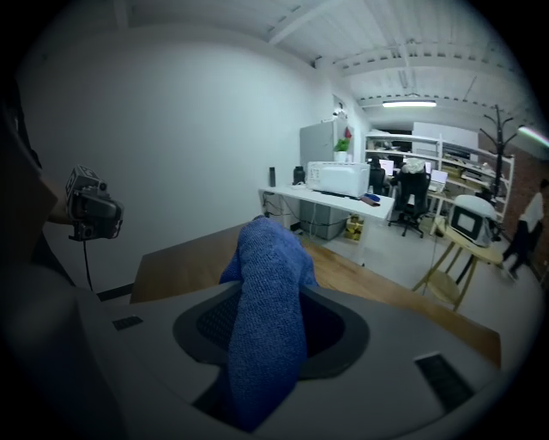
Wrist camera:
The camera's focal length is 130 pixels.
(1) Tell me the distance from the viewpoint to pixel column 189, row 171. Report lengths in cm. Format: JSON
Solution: {"value_cm": 101.7}
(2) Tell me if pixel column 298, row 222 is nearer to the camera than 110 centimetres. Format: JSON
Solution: {"value": false}
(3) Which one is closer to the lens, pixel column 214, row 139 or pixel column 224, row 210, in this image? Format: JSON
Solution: {"value": "pixel column 214, row 139"}
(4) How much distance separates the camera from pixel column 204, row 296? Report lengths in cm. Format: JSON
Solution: {"value_cm": 7.2}
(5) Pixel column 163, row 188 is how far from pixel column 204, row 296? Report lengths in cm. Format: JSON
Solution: {"value_cm": 128.7}
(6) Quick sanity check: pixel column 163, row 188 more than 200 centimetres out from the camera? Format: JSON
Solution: {"value": false}
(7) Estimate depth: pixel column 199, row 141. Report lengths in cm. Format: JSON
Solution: {"value_cm": 98.4}
